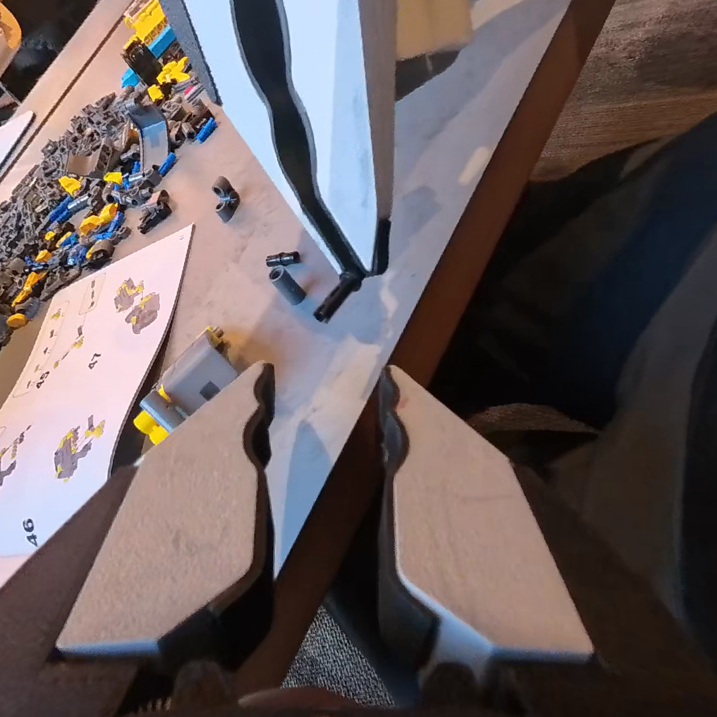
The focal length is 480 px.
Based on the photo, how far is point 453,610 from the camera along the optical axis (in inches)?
2.55

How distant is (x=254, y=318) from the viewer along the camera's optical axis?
0.21 m

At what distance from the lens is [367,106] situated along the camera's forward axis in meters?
0.12

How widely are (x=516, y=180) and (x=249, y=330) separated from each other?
0.13 meters

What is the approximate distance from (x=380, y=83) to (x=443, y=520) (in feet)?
0.33

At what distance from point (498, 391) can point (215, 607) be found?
0.35 m

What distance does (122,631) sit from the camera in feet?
0.19

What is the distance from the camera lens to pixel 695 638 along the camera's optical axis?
0.15 metres

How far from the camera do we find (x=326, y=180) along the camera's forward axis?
5.24 inches

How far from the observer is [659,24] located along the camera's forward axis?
3.817 feet

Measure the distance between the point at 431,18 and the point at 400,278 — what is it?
7.4 centimetres

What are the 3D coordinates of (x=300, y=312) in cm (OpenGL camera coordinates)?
(-2.5, 1.7, -19.9)

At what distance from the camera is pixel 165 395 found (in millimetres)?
171

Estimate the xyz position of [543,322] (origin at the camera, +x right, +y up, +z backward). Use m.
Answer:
(0.118, 0.020, -0.326)

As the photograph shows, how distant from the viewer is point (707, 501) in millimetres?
150

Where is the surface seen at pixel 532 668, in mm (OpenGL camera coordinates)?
(22, -40, -58)
